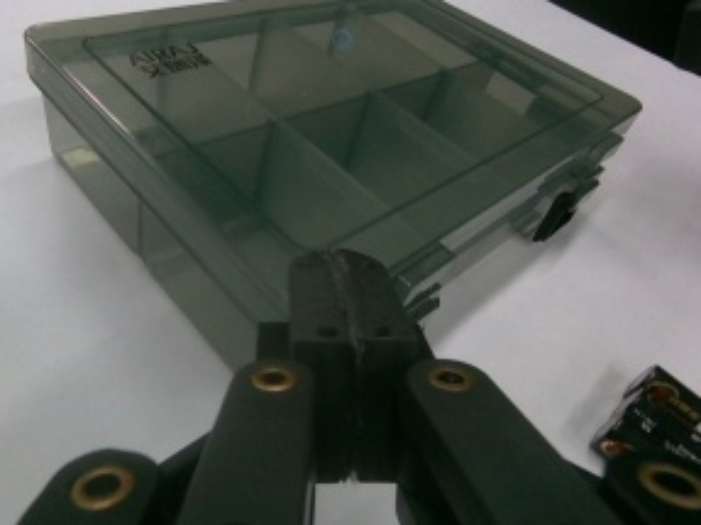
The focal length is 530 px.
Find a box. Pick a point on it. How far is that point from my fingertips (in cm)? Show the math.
Where the fingertips would meet: pixel (326, 296), depth ~ 11.4 cm
Box: pixel (279, 128), depth ~ 16.5 cm
Ahead = object depth - fingertip depth = 16.5 - 11.4 = 5.1 cm
Right of the fingertips ~ -1.0 cm
Down from the fingertips ~ -4.9 cm
Total distance = sqrt(ahead**2 + right**2 + down**2) = sqrt(5.1**2 + (-1.0)**2 + (-4.9)**2) = 7.1 cm
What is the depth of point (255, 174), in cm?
17.0
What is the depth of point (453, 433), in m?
0.060
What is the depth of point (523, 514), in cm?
4.9
